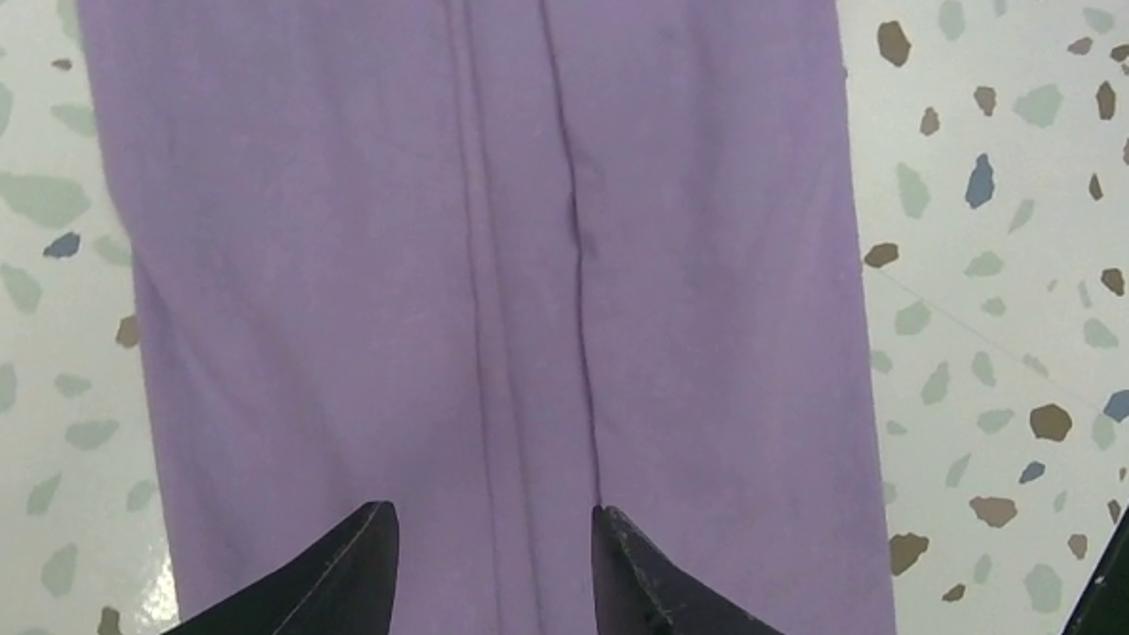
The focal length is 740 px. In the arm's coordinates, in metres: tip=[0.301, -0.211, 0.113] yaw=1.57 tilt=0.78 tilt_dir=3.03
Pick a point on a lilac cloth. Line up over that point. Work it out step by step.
Lilac cloth: pixel (489, 208)
Where the gripper would land: (468, 448)
Error right in the picture ≈ 0.007 m
Error up in the picture ≈ 0.080 m
Picture right, in the arm's axes = (cos(yaw), sin(yaw)) = (cos(1.57), sin(1.57)) = (0.001, 1.000)
Picture up, in the arm's axes = (-sin(yaw), cos(yaw)) = (-1.000, 0.001)
Move = error right × picture right + error up × picture up = 0.007 × (0.001, 1.000) + 0.080 × (-1.000, 0.001) = (-0.080, 0.007) m
Target = tip + move = (0.301, -0.211) + (-0.080, 0.007) = (0.221, -0.204) m
Distance to move = √((-0.080)² + 0.007²) = 0.080 m
Lined up before moving (within 0.02 m)? 0.080 ≥ 0.02, so no
